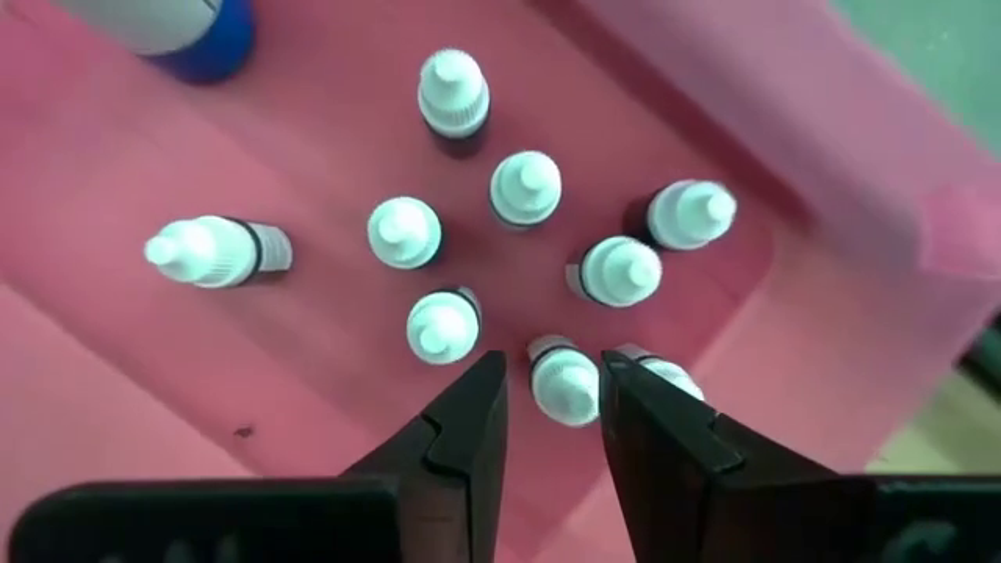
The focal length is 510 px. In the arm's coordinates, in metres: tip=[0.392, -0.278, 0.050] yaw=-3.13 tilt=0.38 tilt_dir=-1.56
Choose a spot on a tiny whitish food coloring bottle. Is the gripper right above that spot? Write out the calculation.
Tiny whitish food coloring bottle: at (443, 321)
Going straight down, the gripper lands at: (554, 362)
Error right in the image ≈ -0.026 m
Error up in the image ≈ 0.009 m
Image right, in the arm's axes = (cos(yaw), sin(yaw)) = (cos(-3.13), sin(-3.13)) = (-1.000, -0.012)
Image up, in the arm's axes = (-sin(yaw), cos(yaw)) = (0.012, -1.000)
Move = error right * image right + error up * image up = -0.026 * (-1.000, -0.012) + 0.009 * (0.012, -1.000) = (0.026, -0.009) m
Goal = tip + move = (0.392, -0.278) + (0.026, -0.009) = (0.418, -0.287) m
Distance to move = sqrt(0.026^2 + (-0.009)^2) = 0.028 m
Lined up (within 0.02 m)? 0.028 >= 0.02, so no
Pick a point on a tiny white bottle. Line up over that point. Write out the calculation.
Tiny white bottle: at (526, 185)
Going straight down, the gripper lands at: (554, 362)
Error right in the image ≈ -0.007 m
Error up in the image ≈ 0.040 m
Image right, in the arm's axes = (cos(yaw), sin(yaw)) = (cos(-3.13), sin(-3.13)) = (-1.000, -0.012)
Image up, in the arm's axes = (-sin(yaw), cos(yaw)) = (0.012, -1.000)
Move = error right * image right + error up * image up = -0.007 * (-1.000, -0.012) + 0.040 * (0.012, -1.000) = (0.007, -0.040) m
Goal = tip + move = (0.392, -0.278) + (0.007, -0.040) = (0.399, -0.318) m
Distance to move = sqrt(0.007^2 + (-0.040)^2) = 0.041 m
Already lined up (within 0.02 m)? 0.041 >= 0.02, so no
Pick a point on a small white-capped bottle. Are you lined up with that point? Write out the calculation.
Small white-capped bottle: at (210, 251)
Going straight down, the gripper lands at: (554, 362)
Error right in the image ≈ -0.078 m
Error up in the image ≈ 0.025 m
Image right, in the arm's axes = (cos(yaw), sin(yaw)) = (cos(-3.13), sin(-3.13)) = (-1.000, -0.012)
Image up, in the arm's axes = (-sin(yaw), cos(yaw)) = (0.012, -1.000)
Move = error right * image right + error up * image up = -0.078 * (-1.000, -0.012) + 0.025 * (0.012, -1.000) = (0.078, -0.024) m
Goal = tip + move = (0.392, -0.278) + (0.078, -0.024) = (0.470, -0.302) m
Distance to move = sqrt(0.078^2 + (-0.024)^2) = 0.082 m
Lined up (within 0.02 m)? 0.082 >= 0.02, so no
